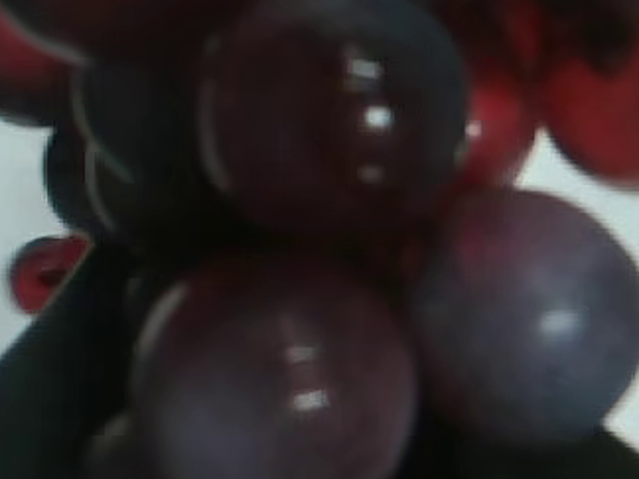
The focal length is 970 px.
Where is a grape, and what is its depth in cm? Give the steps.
Position in the image: (273, 387)
Edges: (139, 356), (411, 424)
Apparent span = √((411 − 139)² + (424 − 356)²) = 280 px
True span ≈ 2.2 cm
Distance = focal length × true span ÷ apparent span = 970 × 2.2 ÷ 280 = 7.6 cm
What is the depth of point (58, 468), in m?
0.075
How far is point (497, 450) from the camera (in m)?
0.075
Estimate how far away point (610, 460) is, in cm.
7.4
